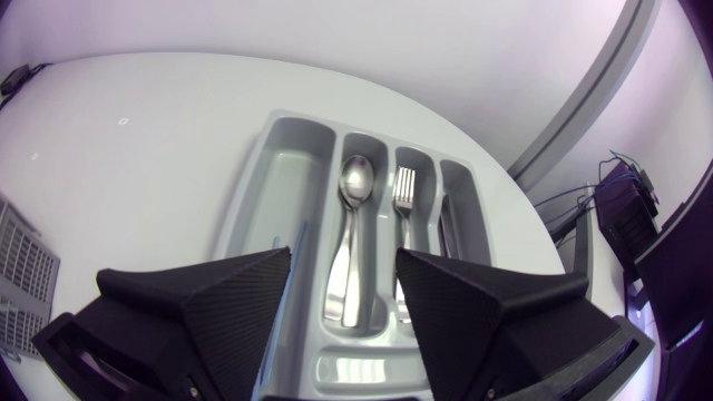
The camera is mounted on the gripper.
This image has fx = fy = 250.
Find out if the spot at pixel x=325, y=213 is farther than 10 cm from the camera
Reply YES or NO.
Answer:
YES
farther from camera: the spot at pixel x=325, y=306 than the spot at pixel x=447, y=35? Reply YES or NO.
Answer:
NO
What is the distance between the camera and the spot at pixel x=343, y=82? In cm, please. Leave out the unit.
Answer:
49.2
